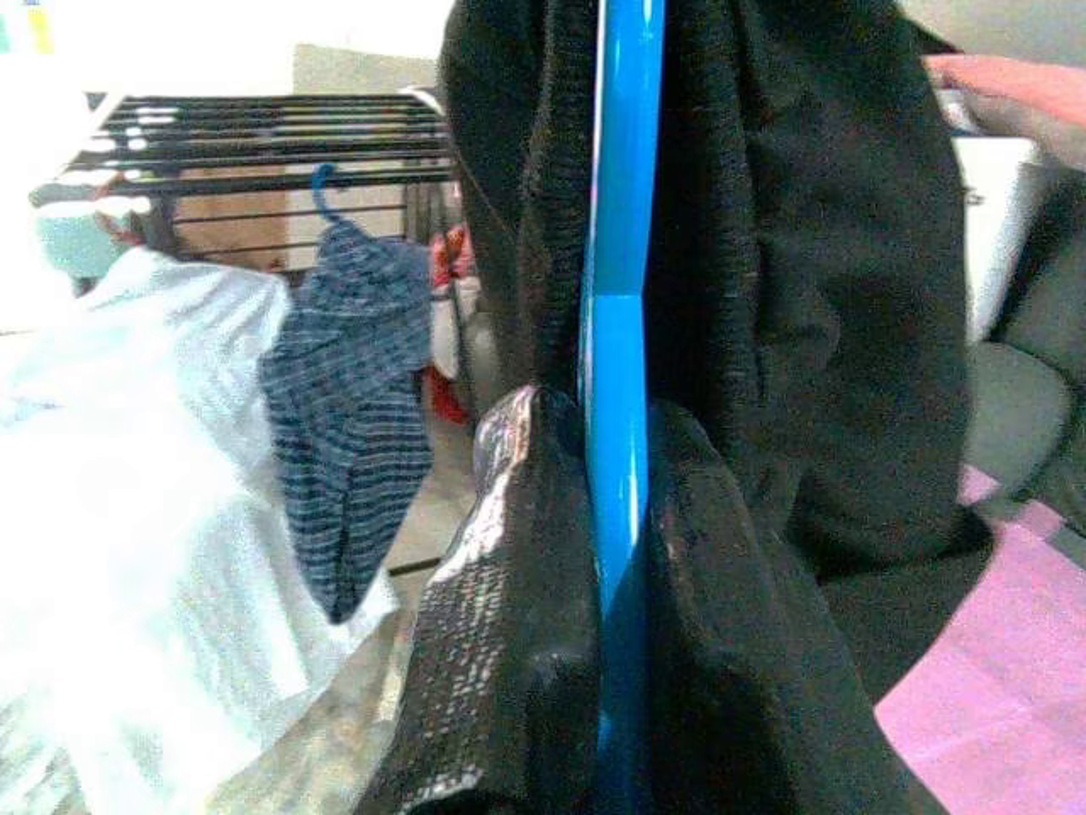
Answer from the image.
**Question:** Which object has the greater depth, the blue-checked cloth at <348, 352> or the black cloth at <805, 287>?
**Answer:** The blue-checked cloth

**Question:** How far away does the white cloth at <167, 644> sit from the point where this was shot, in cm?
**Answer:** 69.6 centimeters

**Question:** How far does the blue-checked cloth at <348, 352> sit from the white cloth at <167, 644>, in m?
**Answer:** 0.348 meters

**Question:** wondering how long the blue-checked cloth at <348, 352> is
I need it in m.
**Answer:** 0.462 meters

